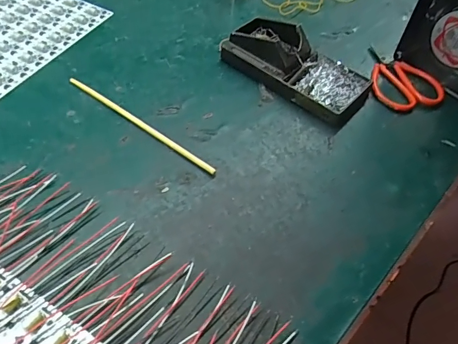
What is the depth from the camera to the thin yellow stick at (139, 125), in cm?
40.1
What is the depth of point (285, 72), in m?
0.430
